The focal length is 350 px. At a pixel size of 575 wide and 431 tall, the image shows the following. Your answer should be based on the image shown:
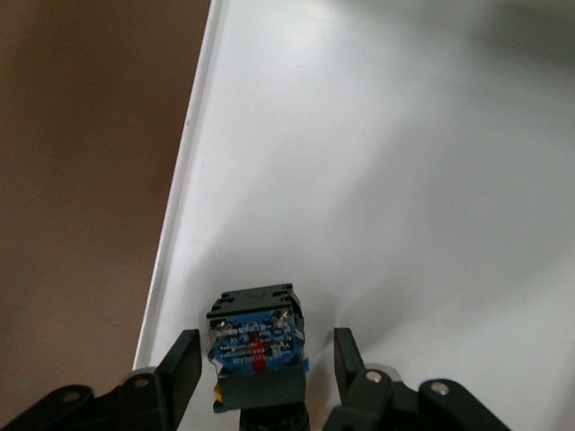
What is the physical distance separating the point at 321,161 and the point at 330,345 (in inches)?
3.30

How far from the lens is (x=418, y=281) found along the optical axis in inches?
6.04

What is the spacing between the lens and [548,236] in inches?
5.83

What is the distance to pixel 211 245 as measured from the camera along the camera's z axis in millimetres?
155

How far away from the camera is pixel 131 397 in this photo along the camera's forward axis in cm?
10.5

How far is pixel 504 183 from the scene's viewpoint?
145 millimetres

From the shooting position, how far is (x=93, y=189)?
0.173 meters

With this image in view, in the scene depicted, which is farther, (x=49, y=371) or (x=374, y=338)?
(x=49, y=371)

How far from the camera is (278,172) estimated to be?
14.9 centimetres

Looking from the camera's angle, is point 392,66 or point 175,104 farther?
point 175,104

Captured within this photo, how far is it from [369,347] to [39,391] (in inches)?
7.15

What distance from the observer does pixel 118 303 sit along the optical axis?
7.07 inches

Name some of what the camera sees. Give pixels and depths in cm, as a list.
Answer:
- yellow button (255, 335): 13.5 cm

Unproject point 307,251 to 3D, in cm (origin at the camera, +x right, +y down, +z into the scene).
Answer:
(0.8, 1.5, 15.3)

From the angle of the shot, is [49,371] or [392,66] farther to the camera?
[49,371]

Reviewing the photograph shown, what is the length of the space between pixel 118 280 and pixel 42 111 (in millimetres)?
92

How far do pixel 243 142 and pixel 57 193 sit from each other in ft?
0.342

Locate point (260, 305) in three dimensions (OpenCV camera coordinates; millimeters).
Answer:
(-11, 35, 137)
